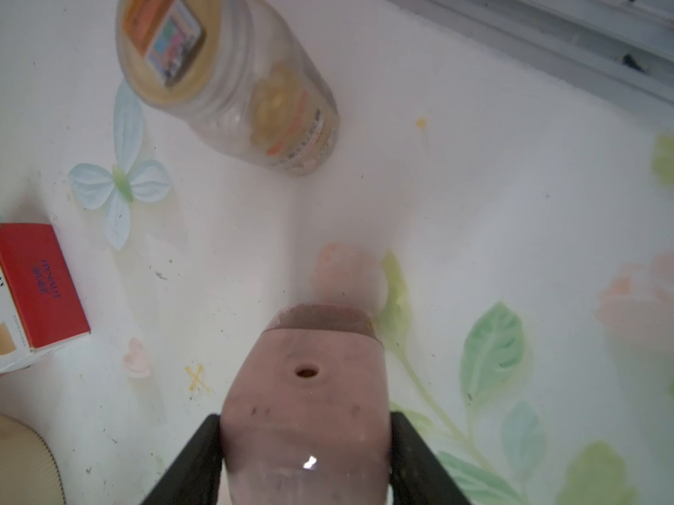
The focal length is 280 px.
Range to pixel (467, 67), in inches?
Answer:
About 5.7 in.
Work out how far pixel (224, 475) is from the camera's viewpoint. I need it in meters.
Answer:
About 0.087 m.
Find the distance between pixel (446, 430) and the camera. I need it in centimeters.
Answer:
About 16.1 cm.
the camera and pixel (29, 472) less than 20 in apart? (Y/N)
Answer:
Y.
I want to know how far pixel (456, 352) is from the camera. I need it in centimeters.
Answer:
About 15.6 cm.
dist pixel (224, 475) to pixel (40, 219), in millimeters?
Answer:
About 306 mm.
